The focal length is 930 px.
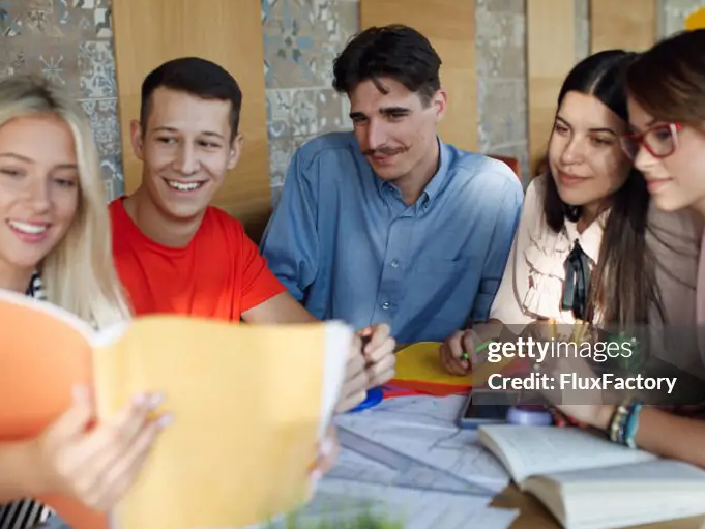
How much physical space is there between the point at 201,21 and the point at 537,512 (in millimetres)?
2467

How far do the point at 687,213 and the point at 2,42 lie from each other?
6.14 ft

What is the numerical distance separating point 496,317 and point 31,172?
117 centimetres

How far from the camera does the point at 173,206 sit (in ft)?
6.98

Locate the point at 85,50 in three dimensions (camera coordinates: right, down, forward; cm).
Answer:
(-82, -66, 286)

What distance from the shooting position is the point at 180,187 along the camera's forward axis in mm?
2112

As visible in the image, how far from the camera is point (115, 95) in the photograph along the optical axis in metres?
2.98

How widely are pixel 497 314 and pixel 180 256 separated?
762 mm

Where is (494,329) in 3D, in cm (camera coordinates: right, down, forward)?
(32, 15, 212)

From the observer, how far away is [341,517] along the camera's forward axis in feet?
2.86

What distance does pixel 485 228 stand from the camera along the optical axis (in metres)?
2.79

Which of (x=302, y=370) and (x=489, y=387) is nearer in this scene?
(x=302, y=370)

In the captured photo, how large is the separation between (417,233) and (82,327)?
75.3 inches

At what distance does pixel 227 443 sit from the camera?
3.46 feet

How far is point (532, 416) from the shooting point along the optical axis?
157 centimetres

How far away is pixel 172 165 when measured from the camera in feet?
6.89

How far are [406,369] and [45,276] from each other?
31.1 inches

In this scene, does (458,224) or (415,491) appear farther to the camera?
(458,224)

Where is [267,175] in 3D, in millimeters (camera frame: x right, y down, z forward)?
(-332, -349, 3647)

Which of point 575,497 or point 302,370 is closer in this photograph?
point 302,370

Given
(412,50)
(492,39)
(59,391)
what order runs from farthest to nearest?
1. (492,39)
2. (412,50)
3. (59,391)

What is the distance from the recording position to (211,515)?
1.10m

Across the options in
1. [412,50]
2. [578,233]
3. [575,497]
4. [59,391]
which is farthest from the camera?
[412,50]
